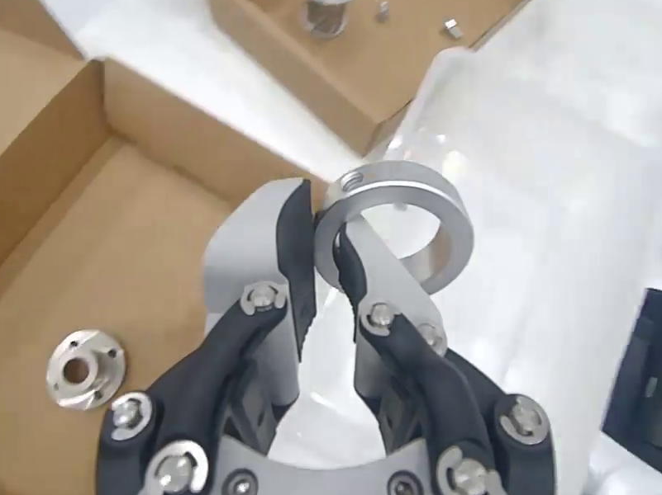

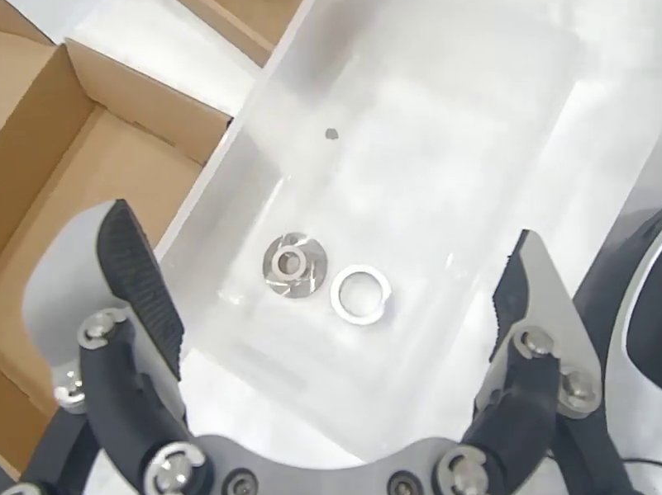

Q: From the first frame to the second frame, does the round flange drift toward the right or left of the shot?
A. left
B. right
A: B.
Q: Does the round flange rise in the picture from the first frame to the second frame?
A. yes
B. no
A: A.
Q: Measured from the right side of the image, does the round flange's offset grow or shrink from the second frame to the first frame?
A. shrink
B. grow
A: B.
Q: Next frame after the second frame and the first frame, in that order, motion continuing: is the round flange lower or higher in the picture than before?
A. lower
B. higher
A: A.
